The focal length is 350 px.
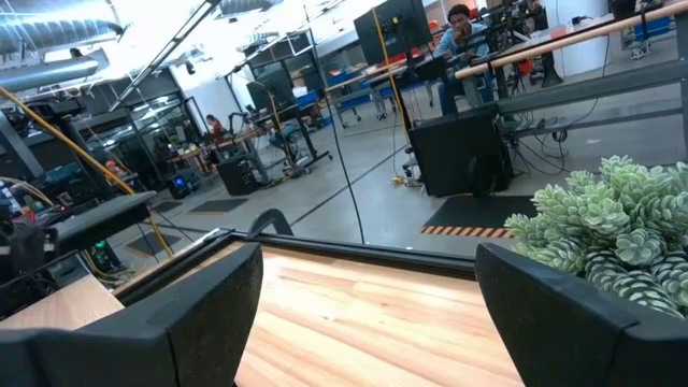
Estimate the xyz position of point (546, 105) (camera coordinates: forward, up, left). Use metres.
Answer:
(2.324, 0.610, -1.378)

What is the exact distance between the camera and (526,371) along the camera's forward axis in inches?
3.34

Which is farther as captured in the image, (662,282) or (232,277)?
(662,282)

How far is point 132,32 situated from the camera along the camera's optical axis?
4440 mm

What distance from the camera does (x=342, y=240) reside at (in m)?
2.616

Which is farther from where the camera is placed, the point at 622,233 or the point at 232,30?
the point at 232,30

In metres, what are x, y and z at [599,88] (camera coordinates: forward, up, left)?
(2.120, 0.664, -1.584)

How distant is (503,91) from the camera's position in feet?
8.788

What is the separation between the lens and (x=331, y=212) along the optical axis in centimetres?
321.5

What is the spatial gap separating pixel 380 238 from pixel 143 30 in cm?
420.7

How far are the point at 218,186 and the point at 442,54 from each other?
412.0cm

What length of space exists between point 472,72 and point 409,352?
2.536 metres

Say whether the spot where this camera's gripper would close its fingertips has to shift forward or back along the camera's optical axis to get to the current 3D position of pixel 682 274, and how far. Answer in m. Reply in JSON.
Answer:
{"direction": "forward", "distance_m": 0.054}

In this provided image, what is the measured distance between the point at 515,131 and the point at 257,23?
4078 mm

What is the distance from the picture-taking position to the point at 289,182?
4.785 metres

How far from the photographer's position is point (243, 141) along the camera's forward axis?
4930 millimetres

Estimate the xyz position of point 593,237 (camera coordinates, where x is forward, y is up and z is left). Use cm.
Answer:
(20.2, -2.3, -14.7)

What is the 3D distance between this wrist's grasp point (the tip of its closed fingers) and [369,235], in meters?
2.460

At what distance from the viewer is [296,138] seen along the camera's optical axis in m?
5.329

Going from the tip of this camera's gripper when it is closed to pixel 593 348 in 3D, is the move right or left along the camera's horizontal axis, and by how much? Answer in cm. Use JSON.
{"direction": "right", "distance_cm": 3.7}

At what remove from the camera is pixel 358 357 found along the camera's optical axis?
0.340 metres

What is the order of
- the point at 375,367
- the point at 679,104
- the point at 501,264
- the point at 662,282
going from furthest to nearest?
1. the point at 679,104
2. the point at 375,367
3. the point at 662,282
4. the point at 501,264

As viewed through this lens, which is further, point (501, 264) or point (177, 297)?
point (501, 264)

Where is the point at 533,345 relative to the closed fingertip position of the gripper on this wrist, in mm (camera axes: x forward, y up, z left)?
(-27, -17, -35)

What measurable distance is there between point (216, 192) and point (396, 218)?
3629mm

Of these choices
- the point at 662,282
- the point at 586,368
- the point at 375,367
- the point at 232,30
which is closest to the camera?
the point at 586,368

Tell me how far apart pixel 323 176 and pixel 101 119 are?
10.559 ft
